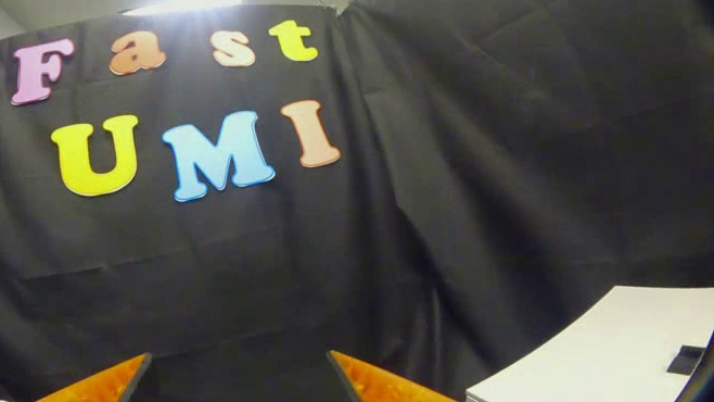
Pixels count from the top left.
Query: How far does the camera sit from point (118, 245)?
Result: 35.9 inches
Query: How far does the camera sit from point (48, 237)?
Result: 31.0 inches
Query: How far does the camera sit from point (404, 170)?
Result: 48.3 inches
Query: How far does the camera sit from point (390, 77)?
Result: 51.2 inches
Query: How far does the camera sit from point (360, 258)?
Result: 51.1 inches
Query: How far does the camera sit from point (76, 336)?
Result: 30.2 inches
